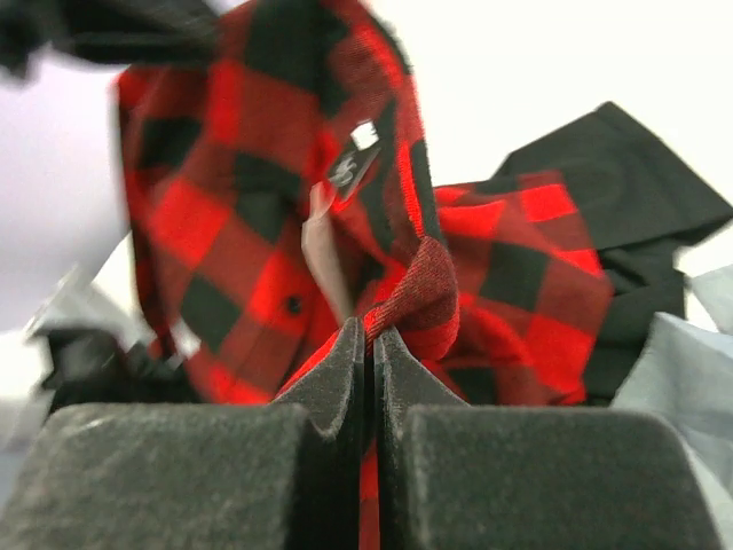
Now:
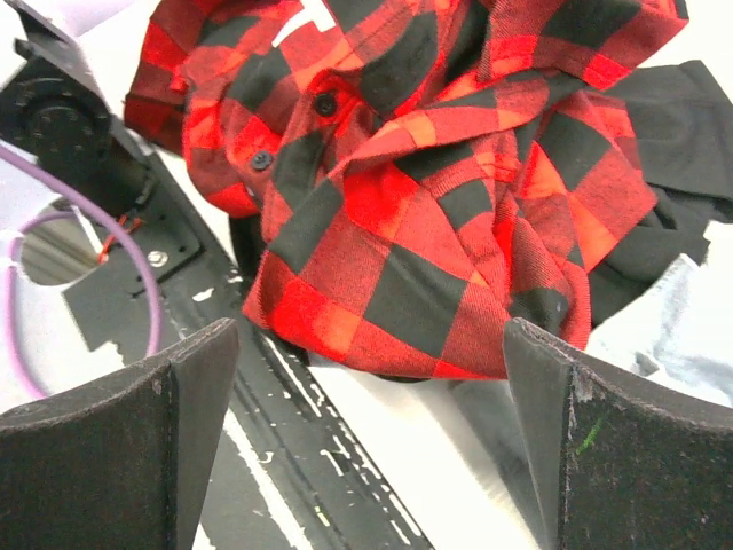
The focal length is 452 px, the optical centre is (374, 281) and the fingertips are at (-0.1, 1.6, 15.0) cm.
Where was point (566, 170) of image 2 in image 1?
[521, 295]
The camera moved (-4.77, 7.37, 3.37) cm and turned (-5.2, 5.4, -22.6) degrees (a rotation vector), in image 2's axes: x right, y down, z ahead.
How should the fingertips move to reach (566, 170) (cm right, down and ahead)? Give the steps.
In image 1: (521, 295)
Lens distortion: small
Corrected for the turn = (521, 295) rotated by (5.2, -5.4, 22.6) degrees = (468, 301)
Shift in y = 301 - 170 = 131 px
Pixels from centre = 301 - 281 = 20 px
Depth = (focal length * move down - pixels from centre * move ahead) / shift = (452 * 7.37 - 20 * 3.37) / 131 = (3331.24 - 67.4) / 131 = 3263.84 / 131 = 24.9 cm
Right of the camera = (x - centre x) * depth / focal length = (566 - 374) * 24.9 / 452 = 10.6 cm
Down from the camera = (y - centre y) * depth / focal length = (170 - 281) * 24.9 / 452 = -6.1 cm
Offset = (right, down, depth) - fingertips = (10.6, -6.1, 24.9) - (-0.1, 1.6, 15.0) = (10.7, -7.7, 9.9) cm
Between the fingers? no
